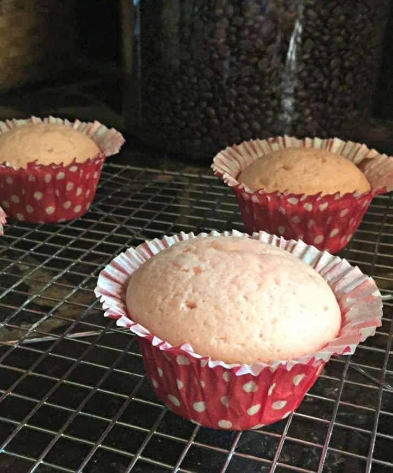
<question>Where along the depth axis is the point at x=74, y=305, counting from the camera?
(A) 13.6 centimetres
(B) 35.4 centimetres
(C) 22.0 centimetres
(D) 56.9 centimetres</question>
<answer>(B)</answer>
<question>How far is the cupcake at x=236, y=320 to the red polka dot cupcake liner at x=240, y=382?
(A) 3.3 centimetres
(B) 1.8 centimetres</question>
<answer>(B)</answer>
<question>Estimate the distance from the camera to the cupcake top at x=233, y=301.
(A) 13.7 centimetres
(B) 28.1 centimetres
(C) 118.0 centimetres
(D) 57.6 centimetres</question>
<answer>(B)</answer>
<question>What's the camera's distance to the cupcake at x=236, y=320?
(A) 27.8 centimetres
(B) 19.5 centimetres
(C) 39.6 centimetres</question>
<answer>(A)</answer>
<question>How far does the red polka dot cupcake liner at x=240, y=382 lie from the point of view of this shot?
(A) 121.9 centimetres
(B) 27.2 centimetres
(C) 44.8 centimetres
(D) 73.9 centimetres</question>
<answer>(B)</answer>
